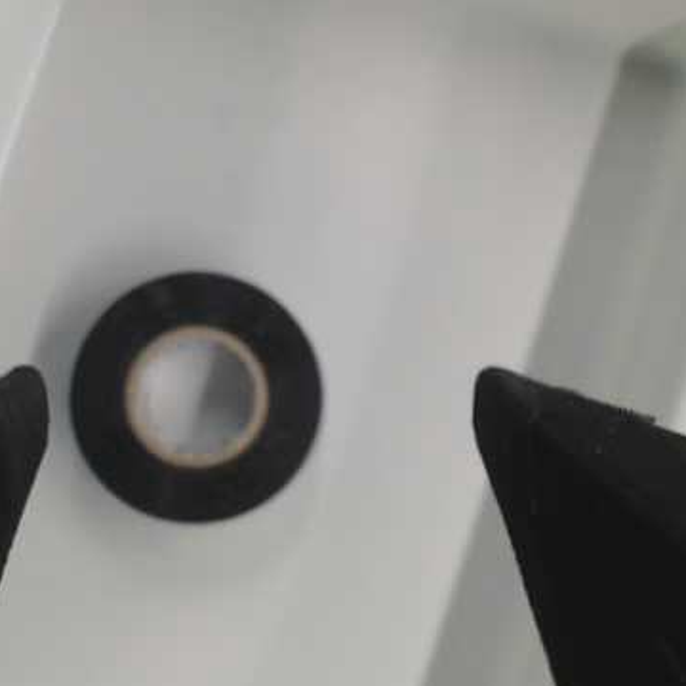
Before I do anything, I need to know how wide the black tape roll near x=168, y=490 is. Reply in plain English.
I'd estimate 2.6 inches.
